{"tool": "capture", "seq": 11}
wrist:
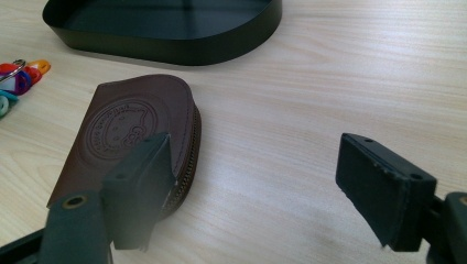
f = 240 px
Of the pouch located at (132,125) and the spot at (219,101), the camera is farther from the spot at (219,101).
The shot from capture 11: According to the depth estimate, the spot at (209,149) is 17.2 cm from the camera.
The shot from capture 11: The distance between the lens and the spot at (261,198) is 14.7 cm.
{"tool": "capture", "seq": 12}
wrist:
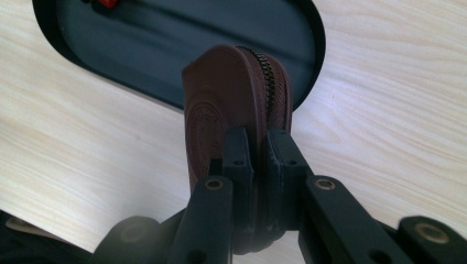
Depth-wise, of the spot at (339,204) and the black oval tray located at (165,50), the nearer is the spot at (339,204).
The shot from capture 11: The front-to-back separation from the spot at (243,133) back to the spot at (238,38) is 3.2 cm.
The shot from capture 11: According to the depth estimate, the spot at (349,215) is 13.3 cm from the camera.
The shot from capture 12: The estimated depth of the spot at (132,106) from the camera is 26.7 cm.
